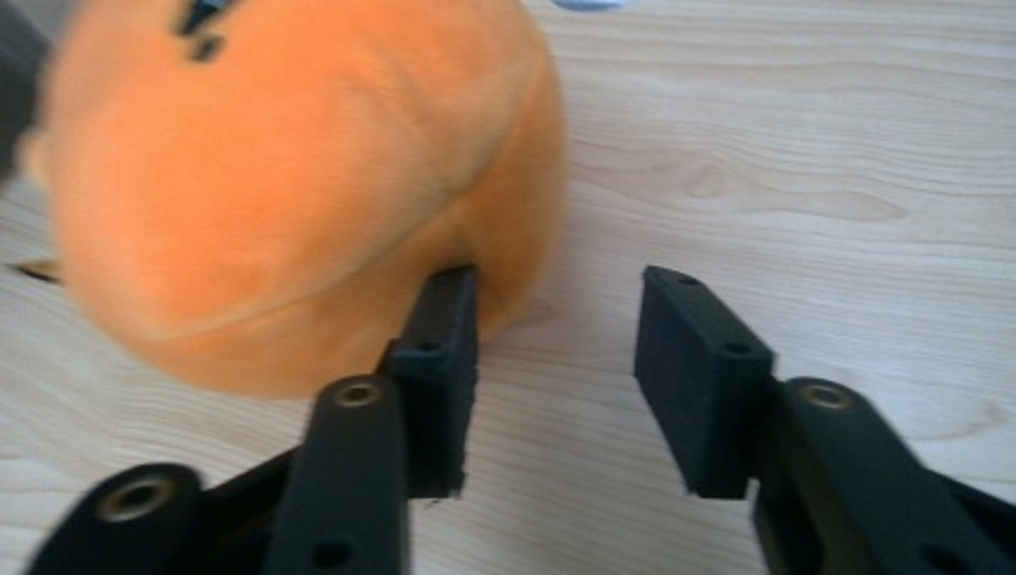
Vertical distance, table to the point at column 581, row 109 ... 0.0 centimeters.
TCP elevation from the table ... 4.7 centimeters.
